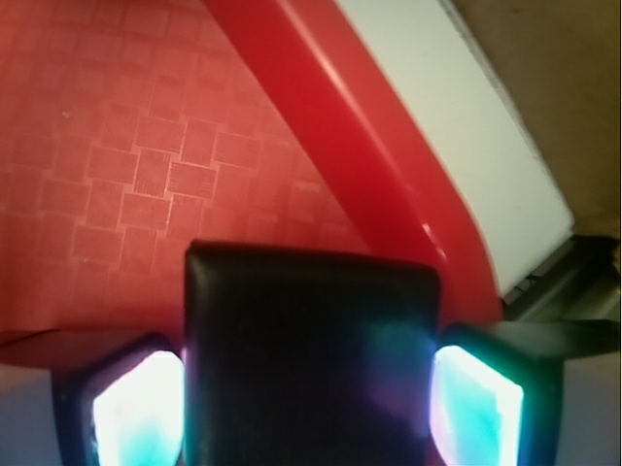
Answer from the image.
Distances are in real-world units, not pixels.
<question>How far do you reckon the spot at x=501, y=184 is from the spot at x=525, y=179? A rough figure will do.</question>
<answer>1 cm</answer>
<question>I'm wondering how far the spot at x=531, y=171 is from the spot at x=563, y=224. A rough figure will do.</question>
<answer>2 cm</answer>
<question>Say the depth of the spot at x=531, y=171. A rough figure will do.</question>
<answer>10 cm</answer>
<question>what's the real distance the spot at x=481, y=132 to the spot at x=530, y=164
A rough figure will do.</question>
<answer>2 cm</answer>
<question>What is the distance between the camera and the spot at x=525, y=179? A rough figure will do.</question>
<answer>10 cm</answer>
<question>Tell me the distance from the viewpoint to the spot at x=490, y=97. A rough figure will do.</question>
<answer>9 cm</answer>
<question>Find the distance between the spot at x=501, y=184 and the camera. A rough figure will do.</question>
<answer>10 cm</answer>
